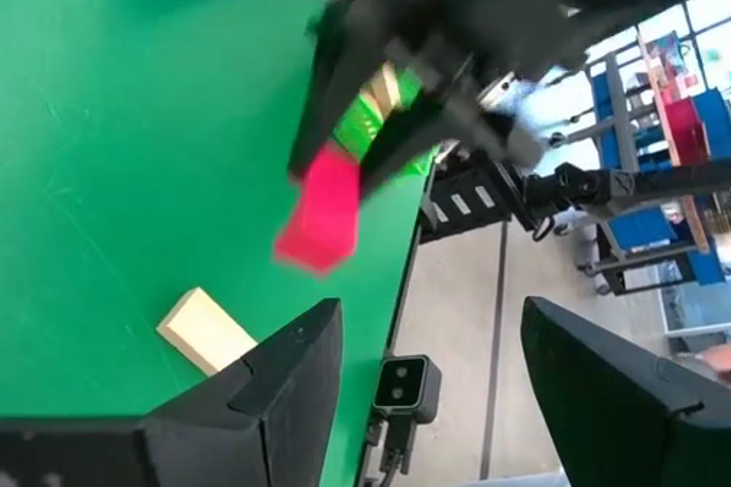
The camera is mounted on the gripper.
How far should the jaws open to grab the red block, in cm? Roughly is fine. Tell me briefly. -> 3 centimetres wide.
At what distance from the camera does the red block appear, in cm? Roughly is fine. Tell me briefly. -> It's roughly 21 centimetres from the lens.
